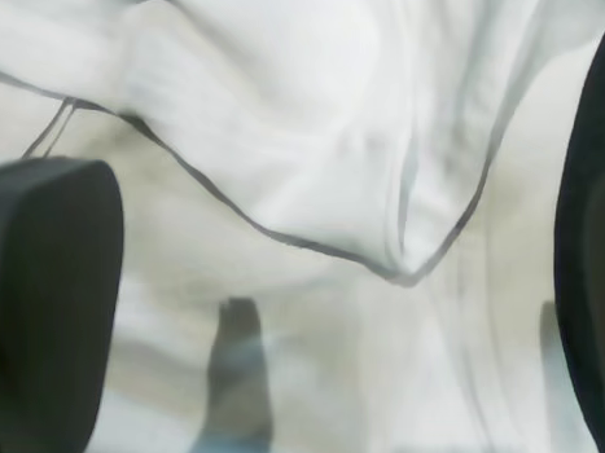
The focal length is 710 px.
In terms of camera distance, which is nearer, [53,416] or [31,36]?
[53,416]

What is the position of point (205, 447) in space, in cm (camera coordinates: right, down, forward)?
(-2.8, 6.5, 20.6)

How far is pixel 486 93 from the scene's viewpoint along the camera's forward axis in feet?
0.572

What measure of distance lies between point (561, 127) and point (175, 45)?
0.108m

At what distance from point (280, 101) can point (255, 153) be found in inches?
0.61

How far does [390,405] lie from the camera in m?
0.196

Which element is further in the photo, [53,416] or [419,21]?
[419,21]

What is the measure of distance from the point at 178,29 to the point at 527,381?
136 mm

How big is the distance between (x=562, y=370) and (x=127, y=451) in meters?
0.128

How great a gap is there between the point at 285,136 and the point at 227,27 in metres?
0.033

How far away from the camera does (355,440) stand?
7.75 inches

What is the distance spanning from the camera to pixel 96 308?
0.097 meters

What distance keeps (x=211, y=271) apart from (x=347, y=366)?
0.049 m

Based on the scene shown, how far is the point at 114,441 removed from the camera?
0.696 feet

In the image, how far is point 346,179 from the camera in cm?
19.3

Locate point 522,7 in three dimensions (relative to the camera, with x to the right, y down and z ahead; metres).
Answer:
(0.050, -0.050, 0.162)

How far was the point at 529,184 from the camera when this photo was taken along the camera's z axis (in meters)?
0.194

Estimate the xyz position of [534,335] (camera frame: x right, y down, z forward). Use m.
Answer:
(0.064, 0.030, 0.191)

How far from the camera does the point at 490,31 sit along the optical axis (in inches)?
6.66

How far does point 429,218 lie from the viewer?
0.632 ft
